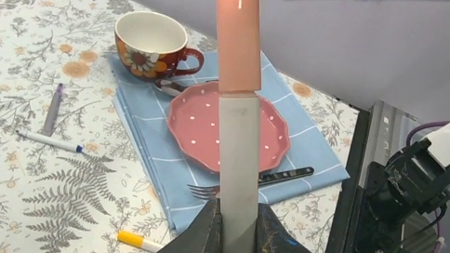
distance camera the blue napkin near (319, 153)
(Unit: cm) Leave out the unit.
61.2
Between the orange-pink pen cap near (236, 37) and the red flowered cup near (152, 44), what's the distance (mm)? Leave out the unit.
554
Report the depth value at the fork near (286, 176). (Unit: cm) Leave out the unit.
55.9
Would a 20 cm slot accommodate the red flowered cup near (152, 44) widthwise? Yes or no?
Yes.
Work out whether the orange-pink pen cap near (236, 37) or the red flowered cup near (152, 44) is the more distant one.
red flowered cup
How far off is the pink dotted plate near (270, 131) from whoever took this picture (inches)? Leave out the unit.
24.0
